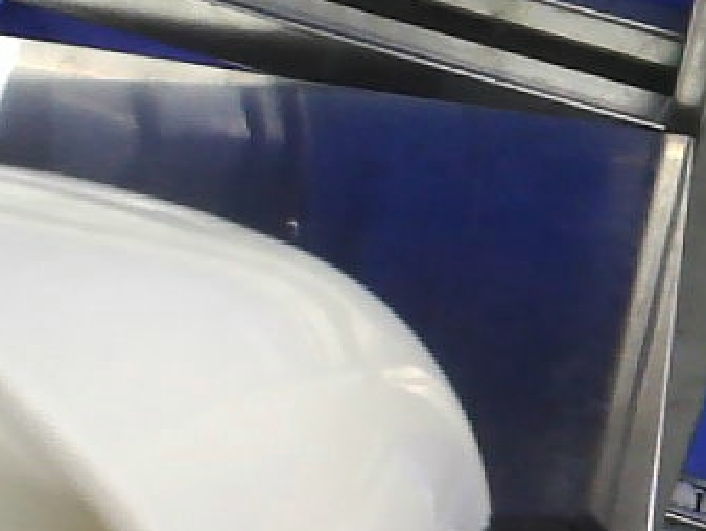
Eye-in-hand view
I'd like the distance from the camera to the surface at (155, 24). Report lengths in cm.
The camera is 58.1 cm from the surface at (155, 24).
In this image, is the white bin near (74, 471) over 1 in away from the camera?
Yes
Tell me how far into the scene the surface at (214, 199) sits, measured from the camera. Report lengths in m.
Depth: 0.488 m.
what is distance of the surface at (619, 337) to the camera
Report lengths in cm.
Roughly 41.0 cm from the viewpoint.
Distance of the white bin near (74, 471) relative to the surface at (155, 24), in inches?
They're about 20.9 in apart.
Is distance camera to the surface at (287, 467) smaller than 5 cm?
No
